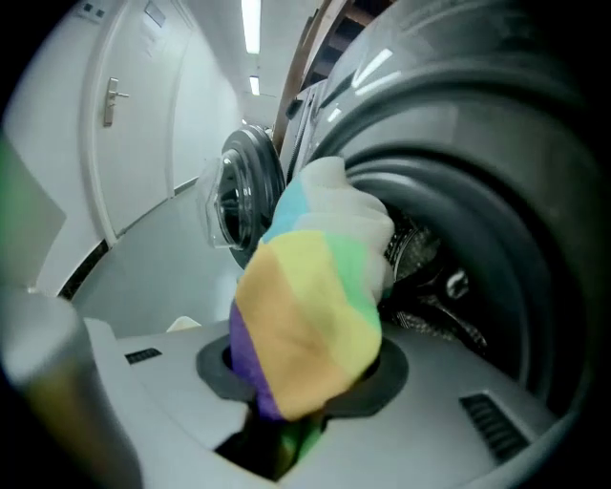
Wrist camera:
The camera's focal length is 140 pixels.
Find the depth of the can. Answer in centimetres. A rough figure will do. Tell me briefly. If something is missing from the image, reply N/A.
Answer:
N/A
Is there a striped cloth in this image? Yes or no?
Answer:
Yes.
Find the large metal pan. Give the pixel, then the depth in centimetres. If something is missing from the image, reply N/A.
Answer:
N/A
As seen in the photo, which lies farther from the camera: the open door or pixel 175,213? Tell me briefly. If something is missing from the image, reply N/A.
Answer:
I think pixel 175,213.
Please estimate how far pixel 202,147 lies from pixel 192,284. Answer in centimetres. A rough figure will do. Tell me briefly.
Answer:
Estimated: 258 cm.
